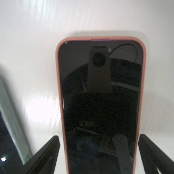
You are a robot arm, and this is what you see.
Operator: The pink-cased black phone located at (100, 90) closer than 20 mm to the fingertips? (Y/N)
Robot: N
